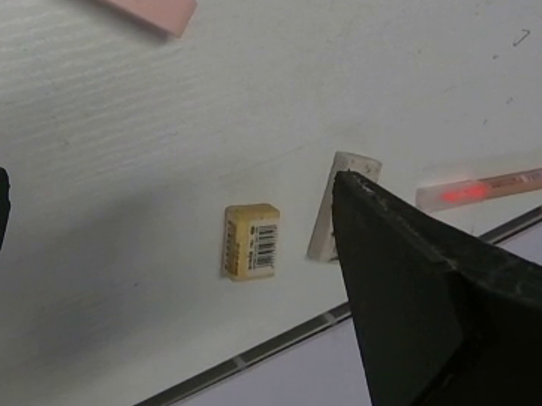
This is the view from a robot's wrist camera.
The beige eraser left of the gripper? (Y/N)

N

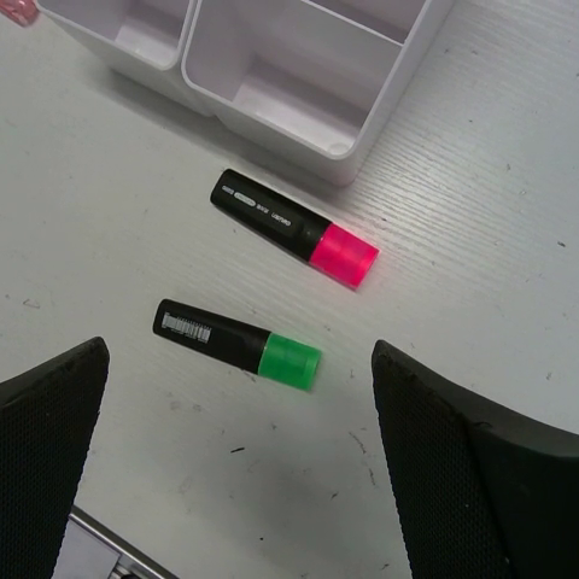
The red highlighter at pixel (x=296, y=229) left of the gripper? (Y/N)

N

